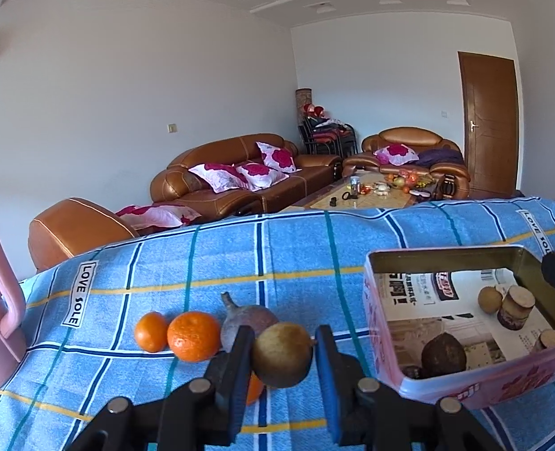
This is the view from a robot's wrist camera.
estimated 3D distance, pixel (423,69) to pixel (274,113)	8 ft
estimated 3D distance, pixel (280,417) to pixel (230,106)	11 ft
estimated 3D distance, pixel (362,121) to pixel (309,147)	3 ft
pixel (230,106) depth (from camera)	10 ft
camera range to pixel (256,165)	8 ft
